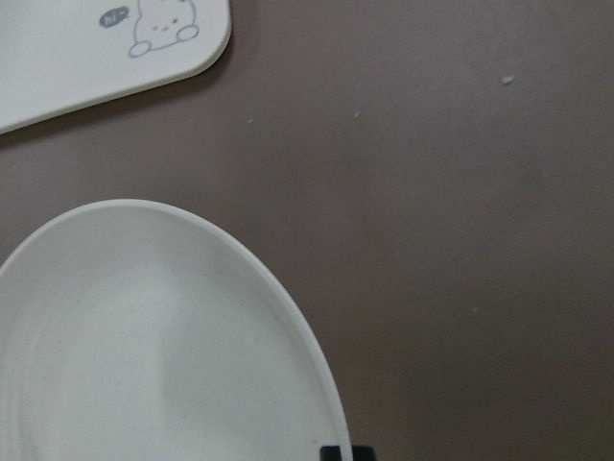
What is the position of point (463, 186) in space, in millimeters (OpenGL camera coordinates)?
(85, 23, -242)

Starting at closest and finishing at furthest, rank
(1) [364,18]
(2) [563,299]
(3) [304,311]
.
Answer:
(2) [563,299] → (3) [304,311] → (1) [364,18]

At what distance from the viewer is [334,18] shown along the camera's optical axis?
290mm

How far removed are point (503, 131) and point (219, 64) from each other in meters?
0.192

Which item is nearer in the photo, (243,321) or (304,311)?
(243,321)

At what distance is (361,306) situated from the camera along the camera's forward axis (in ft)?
0.804

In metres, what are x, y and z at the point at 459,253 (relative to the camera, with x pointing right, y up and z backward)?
(0.080, -0.013, -0.236)

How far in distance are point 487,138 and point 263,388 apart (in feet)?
0.573

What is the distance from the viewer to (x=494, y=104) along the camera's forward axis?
24.6 centimetres

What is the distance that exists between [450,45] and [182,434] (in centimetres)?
25.0

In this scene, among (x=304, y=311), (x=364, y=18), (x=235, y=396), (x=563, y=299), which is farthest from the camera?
(x=364, y=18)

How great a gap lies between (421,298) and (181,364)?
0.411 ft

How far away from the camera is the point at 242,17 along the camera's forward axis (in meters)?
0.313

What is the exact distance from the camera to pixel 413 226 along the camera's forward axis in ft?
0.806

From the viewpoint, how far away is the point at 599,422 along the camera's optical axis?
20.1cm

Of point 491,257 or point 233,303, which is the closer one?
point 233,303

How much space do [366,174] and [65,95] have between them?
250 mm

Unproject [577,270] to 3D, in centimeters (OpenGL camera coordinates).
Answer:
(13.2, -2.0, -21.7)

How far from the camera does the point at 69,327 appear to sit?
21.0cm

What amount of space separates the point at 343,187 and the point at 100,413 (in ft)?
0.560

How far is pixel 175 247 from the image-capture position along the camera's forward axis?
0.201 meters

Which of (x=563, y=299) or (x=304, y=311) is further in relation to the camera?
(x=304, y=311)

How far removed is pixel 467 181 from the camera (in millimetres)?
242
